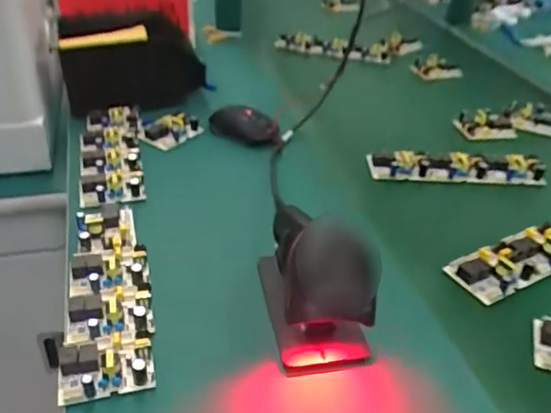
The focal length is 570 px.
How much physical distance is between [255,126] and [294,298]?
15.98 inches

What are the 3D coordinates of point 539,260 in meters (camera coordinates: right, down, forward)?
(0.297, 0.060, 0.648)

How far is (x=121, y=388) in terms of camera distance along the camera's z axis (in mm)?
475

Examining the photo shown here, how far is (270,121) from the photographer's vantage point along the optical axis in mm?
835

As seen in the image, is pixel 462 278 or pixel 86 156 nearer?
pixel 462 278

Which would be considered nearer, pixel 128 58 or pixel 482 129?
pixel 128 58

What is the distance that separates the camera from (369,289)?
446mm

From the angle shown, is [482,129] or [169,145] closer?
[169,145]

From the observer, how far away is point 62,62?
2.702 ft

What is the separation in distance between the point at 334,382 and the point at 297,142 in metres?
0.419

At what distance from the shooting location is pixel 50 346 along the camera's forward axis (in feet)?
3.295

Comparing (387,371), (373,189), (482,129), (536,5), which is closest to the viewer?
(387,371)

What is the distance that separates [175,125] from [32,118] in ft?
0.657

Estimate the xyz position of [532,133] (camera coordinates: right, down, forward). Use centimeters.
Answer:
(41.0, -11.7, 92.1)

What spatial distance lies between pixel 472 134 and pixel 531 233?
0.907 feet

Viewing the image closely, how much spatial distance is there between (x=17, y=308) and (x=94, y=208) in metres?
0.380

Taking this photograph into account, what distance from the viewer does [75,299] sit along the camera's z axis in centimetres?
54.0

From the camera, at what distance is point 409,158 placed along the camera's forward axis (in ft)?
2.678

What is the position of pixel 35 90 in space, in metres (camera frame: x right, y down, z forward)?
(-0.334, -0.162, 0.781)

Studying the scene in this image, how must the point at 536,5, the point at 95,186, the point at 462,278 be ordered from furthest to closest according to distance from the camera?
the point at 536,5 → the point at 95,186 → the point at 462,278

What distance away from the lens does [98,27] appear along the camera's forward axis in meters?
1.022

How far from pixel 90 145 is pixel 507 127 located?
66.6 centimetres

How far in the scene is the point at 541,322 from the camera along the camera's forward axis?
22.12 inches
